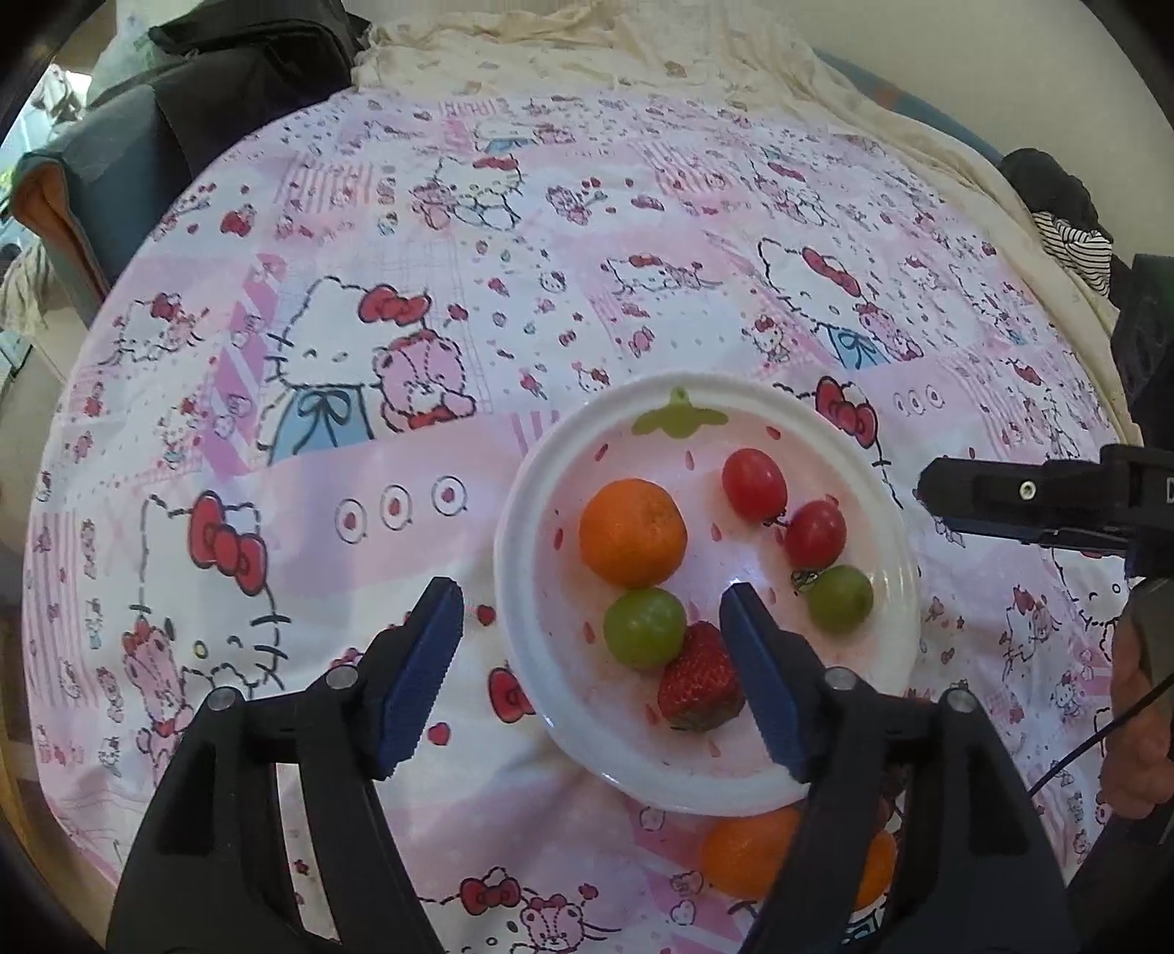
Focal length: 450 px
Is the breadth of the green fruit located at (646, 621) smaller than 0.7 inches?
nope
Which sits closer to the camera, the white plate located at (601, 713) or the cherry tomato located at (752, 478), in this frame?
white plate
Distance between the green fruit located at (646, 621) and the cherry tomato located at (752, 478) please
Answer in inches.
3.4
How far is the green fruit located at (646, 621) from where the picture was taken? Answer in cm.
15.4
